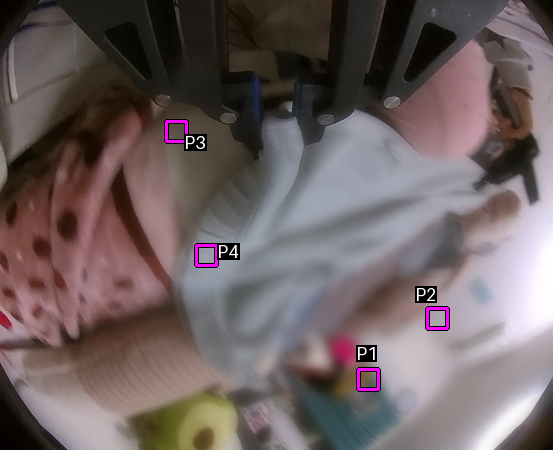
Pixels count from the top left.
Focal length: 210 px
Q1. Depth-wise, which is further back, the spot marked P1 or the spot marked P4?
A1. the spot marked P1

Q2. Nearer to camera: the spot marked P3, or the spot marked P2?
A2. the spot marked P3

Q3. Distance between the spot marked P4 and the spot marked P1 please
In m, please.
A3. 3.302 m

